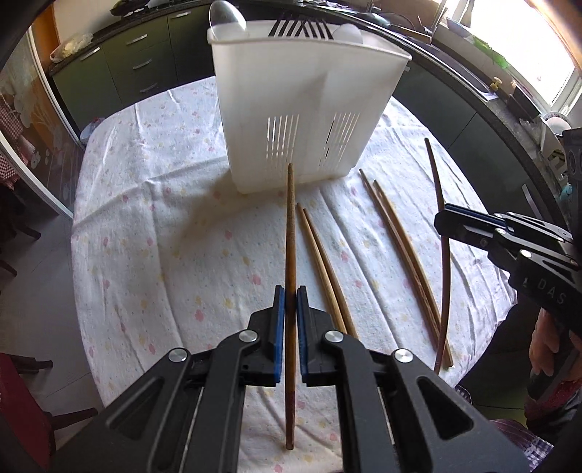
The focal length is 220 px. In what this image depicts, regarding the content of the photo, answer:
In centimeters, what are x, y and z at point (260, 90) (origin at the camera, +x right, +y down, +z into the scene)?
(-1.8, -9.2, 11.7)

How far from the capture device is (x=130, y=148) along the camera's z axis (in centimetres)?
23.9

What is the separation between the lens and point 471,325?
0.622 feet

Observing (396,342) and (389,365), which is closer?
(389,365)

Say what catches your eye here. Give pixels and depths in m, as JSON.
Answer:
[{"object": "white flowered cloth", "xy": [163, 237], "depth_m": 0.197}, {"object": "brown chopstick", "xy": [290, 237], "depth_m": 0.132}, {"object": "white utensil holder", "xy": [301, 108], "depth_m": 0.140}]

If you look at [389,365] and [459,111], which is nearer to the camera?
[389,365]

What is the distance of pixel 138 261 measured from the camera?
184 mm

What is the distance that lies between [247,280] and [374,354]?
138 mm

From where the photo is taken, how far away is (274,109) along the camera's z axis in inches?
5.33

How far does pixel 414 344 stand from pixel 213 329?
19.1 centimetres

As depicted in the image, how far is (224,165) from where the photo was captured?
23.7 cm

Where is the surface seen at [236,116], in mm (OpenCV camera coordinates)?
(-35, -82, 132)

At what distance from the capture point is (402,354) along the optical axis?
6.5 centimetres

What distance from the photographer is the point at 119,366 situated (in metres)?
0.140

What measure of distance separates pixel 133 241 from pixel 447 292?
286mm

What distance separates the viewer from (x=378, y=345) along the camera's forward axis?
178 millimetres

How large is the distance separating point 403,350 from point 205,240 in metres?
0.184

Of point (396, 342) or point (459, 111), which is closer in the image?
point (396, 342)
